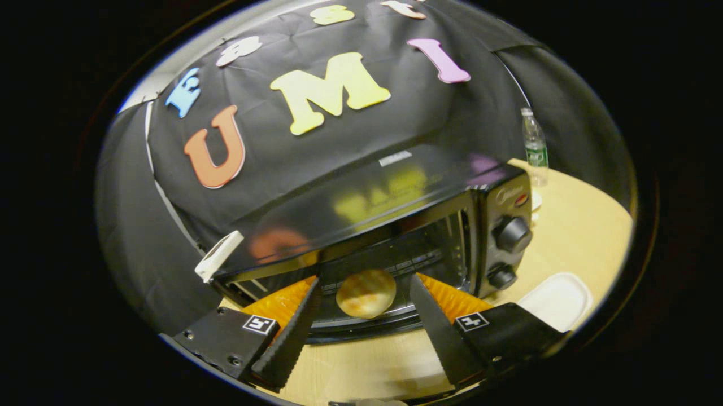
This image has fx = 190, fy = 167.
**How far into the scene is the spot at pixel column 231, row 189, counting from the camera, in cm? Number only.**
51.4

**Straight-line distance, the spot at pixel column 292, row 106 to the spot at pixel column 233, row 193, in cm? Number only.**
39.4

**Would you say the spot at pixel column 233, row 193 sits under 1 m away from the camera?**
yes

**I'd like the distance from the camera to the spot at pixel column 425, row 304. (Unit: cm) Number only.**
10.8

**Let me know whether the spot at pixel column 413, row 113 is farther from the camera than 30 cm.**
yes

